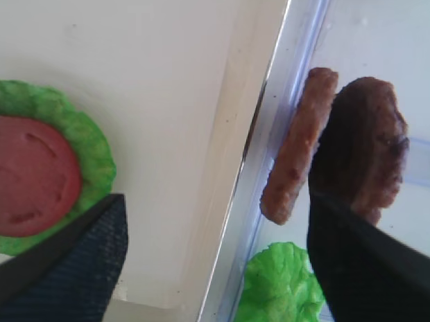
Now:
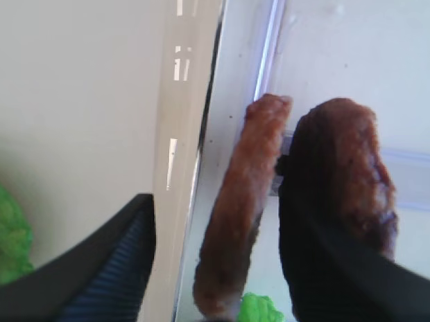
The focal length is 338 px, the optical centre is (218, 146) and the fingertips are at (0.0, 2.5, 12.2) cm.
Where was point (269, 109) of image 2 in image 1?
[325, 72]
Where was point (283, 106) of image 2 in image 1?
[333, 72]
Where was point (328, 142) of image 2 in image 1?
[360, 101]
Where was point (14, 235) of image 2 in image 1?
[102, 169]
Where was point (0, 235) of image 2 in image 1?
[91, 169]
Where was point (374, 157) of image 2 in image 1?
[394, 107]
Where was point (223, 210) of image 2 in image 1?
[297, 128]
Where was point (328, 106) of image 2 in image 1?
[359, 81]
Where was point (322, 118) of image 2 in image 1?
[354, 89]
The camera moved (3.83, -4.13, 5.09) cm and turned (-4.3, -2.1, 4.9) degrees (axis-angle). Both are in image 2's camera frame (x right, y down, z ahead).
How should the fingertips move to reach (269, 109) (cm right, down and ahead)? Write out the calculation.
Same point in image 1: (325, 72)
Lens distortion: small
With the camera's turn undone = (325, 72) rotated by (4.3, 2.1, -4.9) degrees = (333, 34)
Disparity in y = 34 − 109 = -75 px
Pixels from centre = 34 − 146 = -112 px
Depth = (focal length × move down − pixels from centre × move ahead) ÷ disparity = (338 × (-4.13) − (-112) × 5.09) ÷ (-75) = (-1395.94 − (-570.08)) ÷ (-75) = -825.86 ÷ (-75) = 11.0 cm
Right of the camera = (x − centre x) × depth ÷ focal length = (269 − 218) × 11.0 ÷ 338 = 1.7 cm
Down from the camera = (y − centre y) × depth ÷ focal length = (109 − 146) × 11.0 ÷ 338 = -1.2 cm
From the fingertips = (right, down, depth) − fingertips = (1.7, -1.2, 11.0) − (0.0, 2.5, 12.2) = (1.7, -3.7, -1.2) cm
If I closed now, would that point be between the fingertips? no
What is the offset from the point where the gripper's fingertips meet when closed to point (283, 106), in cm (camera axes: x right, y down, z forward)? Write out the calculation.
Same point in image 1: (333, 72)
Lens distortion: small
With the camera's turn undone = (333, 72) rotated by (4.3, 2.1, -4.9) degrees = (341, 33)
Disparity in y = 33 − 106 = -73 px
Pixels from centre = 33 − 146 = -113 px
Depth = (focal length × move down − pixels from centre × move ahead) ÷ disparity = (338 × (-4.13) − (-113) × 5.09) ÷ (-73) = (-1395.94 − (-575.17)) ÷ (-73) = -820.77 ÷ (-73) = 11.2 cm
Right of the camera = (x − centre x) × depth ÷ focal length = (283 − 218) × 11.2 ÷ 338 = 2.2 cm
Down from the camera = (y − centre y) × depth ÷ focal length = (106 − 146) × 11.2 ÷ 338 = -1.3 cm
From the fingertips = (right, down, depth) − fingertips = (2.2, -1.3, 11.2) − (0.0, 2.5, 12.2) = (2.2, -3.8, -1.0) cm
If I closed now, would that point be between the fingertips? no
